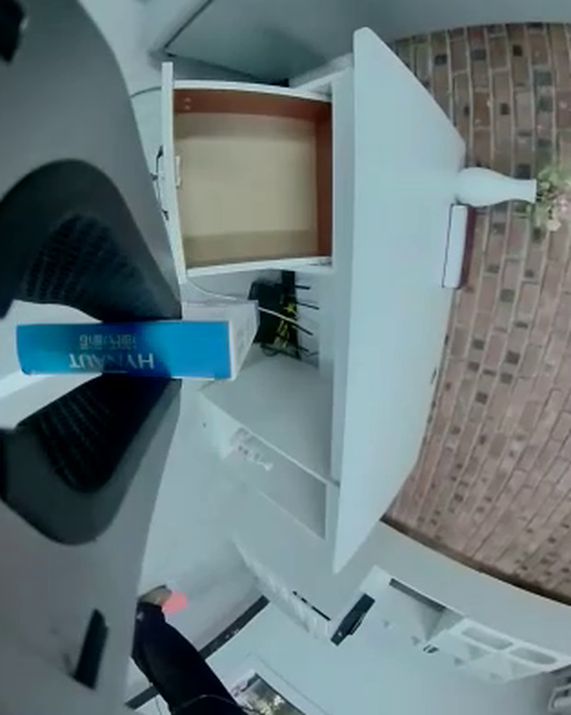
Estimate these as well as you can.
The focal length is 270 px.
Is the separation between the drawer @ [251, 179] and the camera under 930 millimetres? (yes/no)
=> Yes.
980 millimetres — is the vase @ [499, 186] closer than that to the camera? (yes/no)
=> Yes.
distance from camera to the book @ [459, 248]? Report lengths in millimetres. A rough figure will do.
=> Approx. 546 millimetres.
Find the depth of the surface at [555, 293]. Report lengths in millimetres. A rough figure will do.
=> Approx. 517 millimetres.
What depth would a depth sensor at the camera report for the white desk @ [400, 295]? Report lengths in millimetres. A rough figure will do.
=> Approx. 440 millimetres.
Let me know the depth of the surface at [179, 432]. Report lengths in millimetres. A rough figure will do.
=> Approx. 1024 millimetres.
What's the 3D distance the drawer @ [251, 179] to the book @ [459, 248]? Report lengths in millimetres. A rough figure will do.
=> Approx. 492 millimetres.
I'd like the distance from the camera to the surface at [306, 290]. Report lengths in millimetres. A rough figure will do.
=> Approx. 1038 millimetres.
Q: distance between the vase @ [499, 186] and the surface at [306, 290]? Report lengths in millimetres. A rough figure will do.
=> Approx. 724 millimetres.
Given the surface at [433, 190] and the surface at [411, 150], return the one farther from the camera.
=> The surface at [433, 190].
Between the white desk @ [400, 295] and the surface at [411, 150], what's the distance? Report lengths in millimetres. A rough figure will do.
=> Approx. 241 millimetres.
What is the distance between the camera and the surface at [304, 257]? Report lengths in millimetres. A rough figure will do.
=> Approx. 449 millimetres.
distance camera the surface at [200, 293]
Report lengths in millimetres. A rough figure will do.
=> Approx. 929 millimetres.
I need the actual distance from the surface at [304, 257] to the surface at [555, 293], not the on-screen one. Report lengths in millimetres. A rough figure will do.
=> Approx. 685 millimetres.
